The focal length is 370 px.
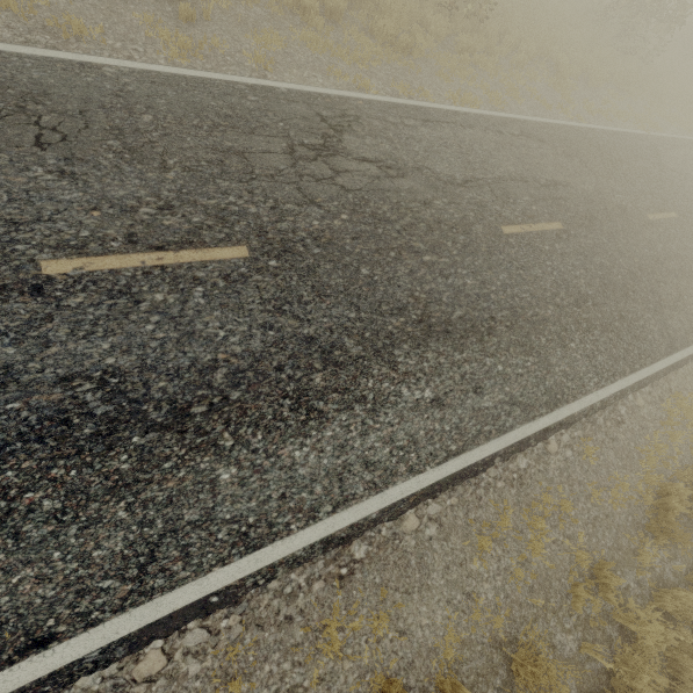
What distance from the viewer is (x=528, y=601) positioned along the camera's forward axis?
4847mm

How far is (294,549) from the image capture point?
4000mm

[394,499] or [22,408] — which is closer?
[22,408]

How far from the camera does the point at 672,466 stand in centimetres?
691

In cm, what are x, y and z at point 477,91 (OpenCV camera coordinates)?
(358, -694, 1004)

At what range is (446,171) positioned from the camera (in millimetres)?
7566

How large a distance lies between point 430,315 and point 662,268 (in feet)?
25.4

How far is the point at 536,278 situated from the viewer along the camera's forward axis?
23.7ft

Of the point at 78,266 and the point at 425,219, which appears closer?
the point at 78,266

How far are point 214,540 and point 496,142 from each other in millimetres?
9867

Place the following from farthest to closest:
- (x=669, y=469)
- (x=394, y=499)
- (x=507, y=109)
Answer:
(x=507, y=109)
(x=669, y=469)
(x=394, y=499)

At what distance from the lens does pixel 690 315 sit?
9.01m

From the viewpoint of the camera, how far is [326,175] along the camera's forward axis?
6.26 metres

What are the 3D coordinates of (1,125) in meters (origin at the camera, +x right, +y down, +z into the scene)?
(-4.17, -2.67, 4.63)

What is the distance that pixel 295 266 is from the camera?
5.29 m

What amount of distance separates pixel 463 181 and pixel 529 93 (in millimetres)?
6463

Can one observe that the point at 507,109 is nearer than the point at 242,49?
No

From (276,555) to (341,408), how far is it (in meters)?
1.77

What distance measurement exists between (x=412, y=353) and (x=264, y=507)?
9.42 feet

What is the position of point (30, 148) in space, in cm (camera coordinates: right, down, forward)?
(-383, -241, 463)

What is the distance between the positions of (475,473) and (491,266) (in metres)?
3.77

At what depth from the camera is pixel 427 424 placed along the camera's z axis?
202 inches

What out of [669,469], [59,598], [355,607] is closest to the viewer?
[59,598]
